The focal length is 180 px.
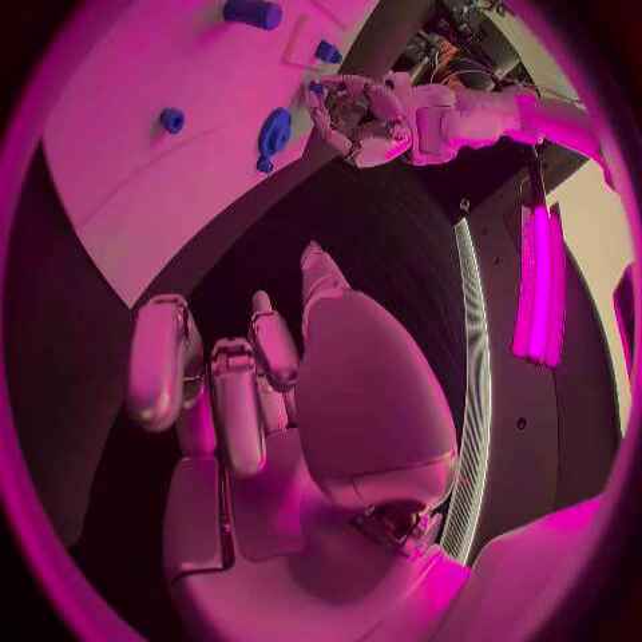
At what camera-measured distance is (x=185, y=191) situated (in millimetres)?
138

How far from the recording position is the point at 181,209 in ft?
0.482

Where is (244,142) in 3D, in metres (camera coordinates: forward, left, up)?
(0.172, 0.091, 0.176)

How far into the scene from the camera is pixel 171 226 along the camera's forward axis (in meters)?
0.147

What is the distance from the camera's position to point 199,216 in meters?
0.185

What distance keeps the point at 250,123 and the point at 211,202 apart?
94 millimetres

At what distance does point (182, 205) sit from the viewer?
14.5 cm

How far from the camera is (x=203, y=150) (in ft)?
0.415

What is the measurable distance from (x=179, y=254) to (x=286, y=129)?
0.206 metres

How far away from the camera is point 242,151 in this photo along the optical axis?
0.598 ft

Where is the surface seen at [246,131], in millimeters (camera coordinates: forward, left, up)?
(161, 85, 180)

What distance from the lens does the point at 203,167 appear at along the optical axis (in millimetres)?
142

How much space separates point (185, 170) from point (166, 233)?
5.8 cm

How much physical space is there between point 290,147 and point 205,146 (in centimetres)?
21.8

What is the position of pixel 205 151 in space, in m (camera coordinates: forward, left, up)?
(0.129, 0.112, 0.134)

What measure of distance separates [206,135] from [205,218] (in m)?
0.098

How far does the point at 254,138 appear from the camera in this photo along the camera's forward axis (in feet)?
0.601
